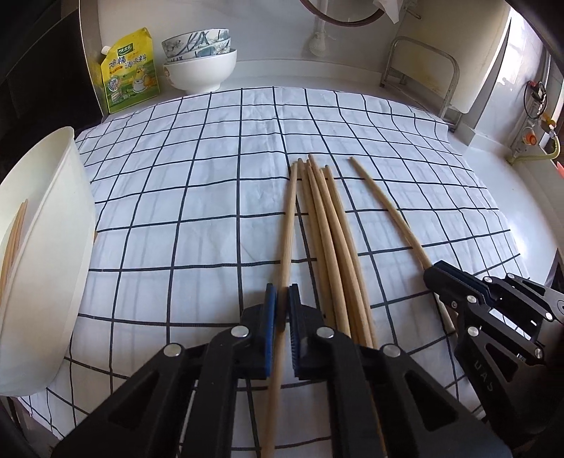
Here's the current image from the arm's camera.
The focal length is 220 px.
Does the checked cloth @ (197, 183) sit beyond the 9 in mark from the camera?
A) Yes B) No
B
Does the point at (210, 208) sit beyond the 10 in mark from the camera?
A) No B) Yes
A
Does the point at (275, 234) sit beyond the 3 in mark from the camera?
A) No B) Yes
B
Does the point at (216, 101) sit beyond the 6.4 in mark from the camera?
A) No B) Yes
B
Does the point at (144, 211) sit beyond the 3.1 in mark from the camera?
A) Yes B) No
A
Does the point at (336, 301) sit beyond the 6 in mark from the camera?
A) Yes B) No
B
